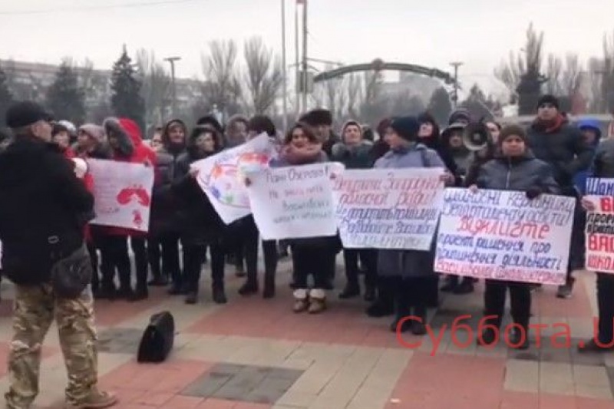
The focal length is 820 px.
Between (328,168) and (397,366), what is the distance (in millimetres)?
2326

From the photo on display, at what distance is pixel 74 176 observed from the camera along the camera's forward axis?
521 cm

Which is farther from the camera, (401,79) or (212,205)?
(401,79)

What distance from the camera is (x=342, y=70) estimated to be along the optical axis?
42.5 meters

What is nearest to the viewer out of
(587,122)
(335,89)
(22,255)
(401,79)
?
(22,255)

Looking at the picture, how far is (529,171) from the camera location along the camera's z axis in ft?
21.9

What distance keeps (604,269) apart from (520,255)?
0.65 meters

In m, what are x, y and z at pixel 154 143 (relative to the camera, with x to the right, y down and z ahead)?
(-1.93, -0.78, 10.43)

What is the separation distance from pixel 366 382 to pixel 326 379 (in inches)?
11.6

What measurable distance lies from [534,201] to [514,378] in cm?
147

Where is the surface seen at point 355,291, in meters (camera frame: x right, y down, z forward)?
(0.52, 0.93, 8.80)

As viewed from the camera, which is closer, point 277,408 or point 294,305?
point 277,408

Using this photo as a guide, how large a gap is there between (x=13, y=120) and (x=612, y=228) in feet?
14.7

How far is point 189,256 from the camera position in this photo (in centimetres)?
874

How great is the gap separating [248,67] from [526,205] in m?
48.3

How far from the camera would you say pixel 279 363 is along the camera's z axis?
6.41 m

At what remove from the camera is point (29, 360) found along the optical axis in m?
5.30

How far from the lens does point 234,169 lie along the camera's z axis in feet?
27.7

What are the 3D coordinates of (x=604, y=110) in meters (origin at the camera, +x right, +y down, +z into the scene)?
(19.08, -6.06, 52.88)

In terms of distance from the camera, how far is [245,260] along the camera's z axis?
9.71m

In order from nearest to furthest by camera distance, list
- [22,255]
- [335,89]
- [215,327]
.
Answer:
[22,255] → [215,327] → [335,89]

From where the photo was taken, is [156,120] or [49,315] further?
[156,120]

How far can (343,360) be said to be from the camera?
648 centimetres
